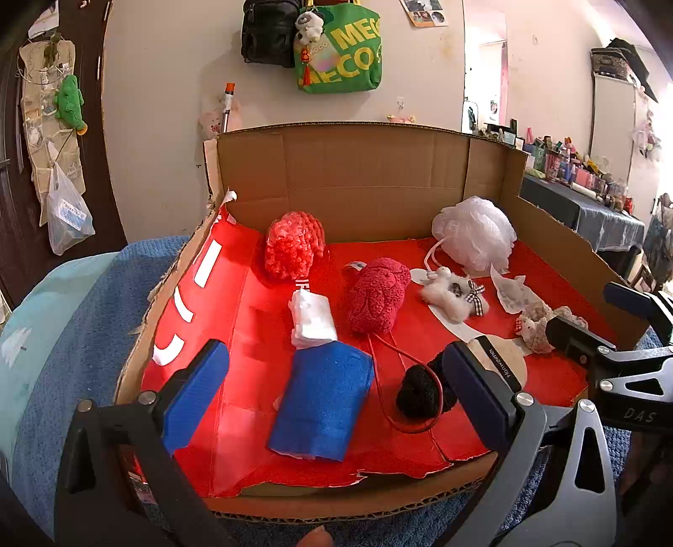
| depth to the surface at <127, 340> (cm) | 17 |
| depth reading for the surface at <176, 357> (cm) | 12 |
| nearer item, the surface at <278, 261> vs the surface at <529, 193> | surface at <278, 261> |
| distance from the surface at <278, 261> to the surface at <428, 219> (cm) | 19 |
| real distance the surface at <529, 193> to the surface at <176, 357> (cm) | 110 |
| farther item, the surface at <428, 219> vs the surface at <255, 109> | surface at <255, 109> |
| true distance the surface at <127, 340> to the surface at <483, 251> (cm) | 34 |
